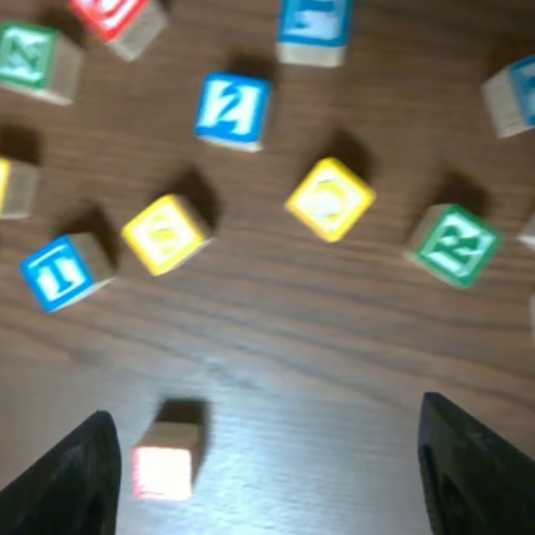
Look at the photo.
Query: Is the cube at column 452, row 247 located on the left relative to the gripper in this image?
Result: No.
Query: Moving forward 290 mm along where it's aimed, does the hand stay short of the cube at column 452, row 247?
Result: No.
